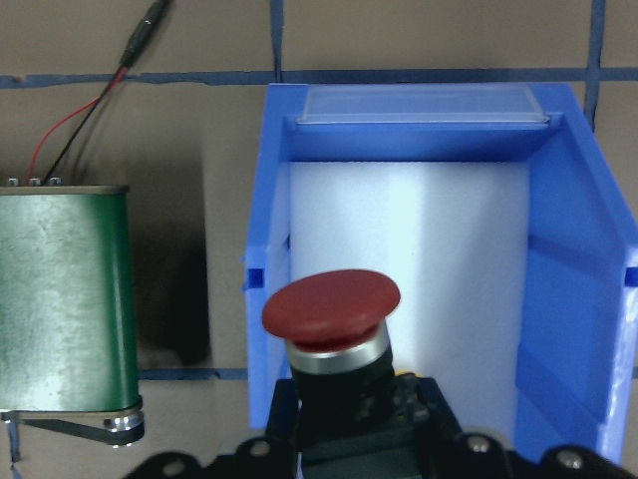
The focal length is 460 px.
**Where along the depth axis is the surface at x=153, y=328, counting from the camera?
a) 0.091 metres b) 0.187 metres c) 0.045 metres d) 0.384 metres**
d

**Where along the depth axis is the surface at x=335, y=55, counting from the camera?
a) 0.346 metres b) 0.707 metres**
a

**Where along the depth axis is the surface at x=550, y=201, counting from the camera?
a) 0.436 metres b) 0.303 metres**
b

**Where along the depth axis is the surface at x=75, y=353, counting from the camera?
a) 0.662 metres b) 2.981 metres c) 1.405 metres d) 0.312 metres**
d

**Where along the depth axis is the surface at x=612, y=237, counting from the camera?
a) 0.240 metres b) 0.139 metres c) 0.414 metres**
a

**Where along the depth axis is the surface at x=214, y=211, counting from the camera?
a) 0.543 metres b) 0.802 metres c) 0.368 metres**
c

